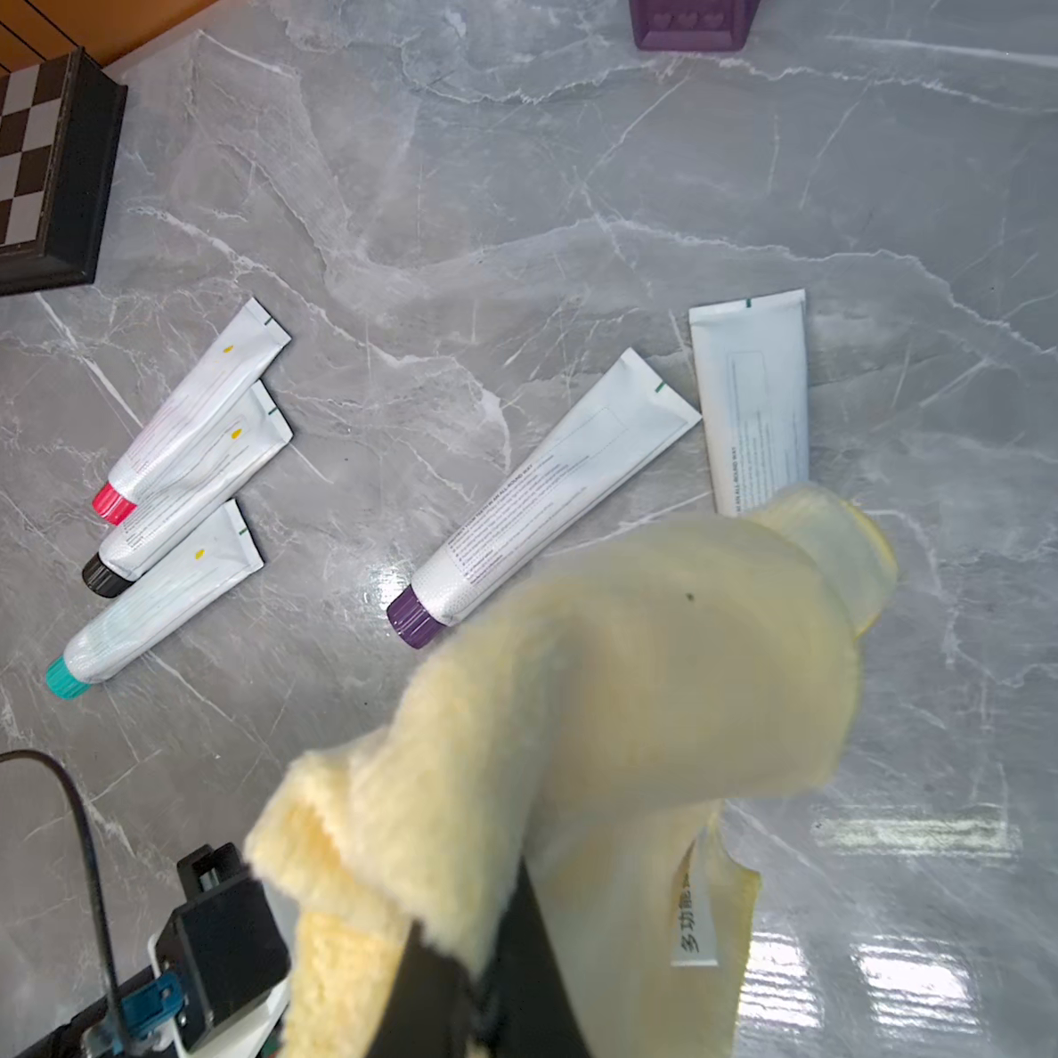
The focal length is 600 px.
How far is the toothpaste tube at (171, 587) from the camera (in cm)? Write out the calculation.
Physical size ≈ 16.0 cm
Edges: (45, 680), (248, 531)
Apparent size = √((248 − 45)² + (680 − 531)²) = 252 px
Distance = focal length × physical size / apparent size = 600 × 16.0 / 252 = 38.1 cm
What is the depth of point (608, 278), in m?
0.310
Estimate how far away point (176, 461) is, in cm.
38.1
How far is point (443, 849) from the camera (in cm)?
7.3
